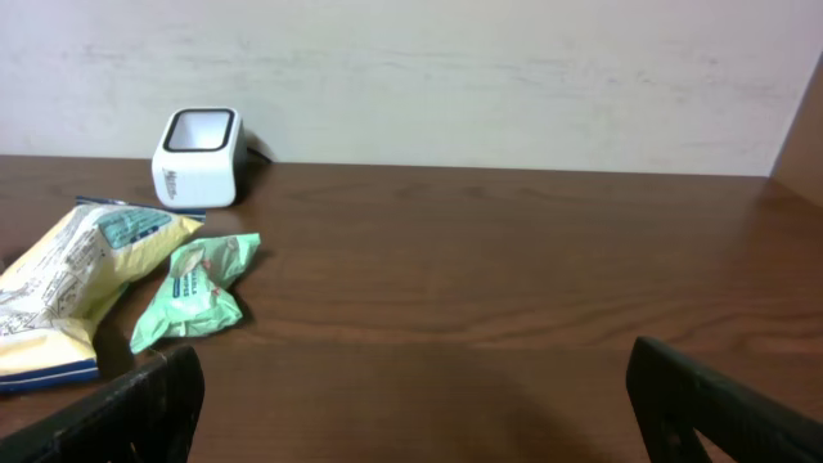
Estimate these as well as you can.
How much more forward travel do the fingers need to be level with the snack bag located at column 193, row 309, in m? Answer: roughly 0.178 meters
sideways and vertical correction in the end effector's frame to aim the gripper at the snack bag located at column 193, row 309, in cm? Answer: 15.7 centimeters left and 10.7 centimeters down
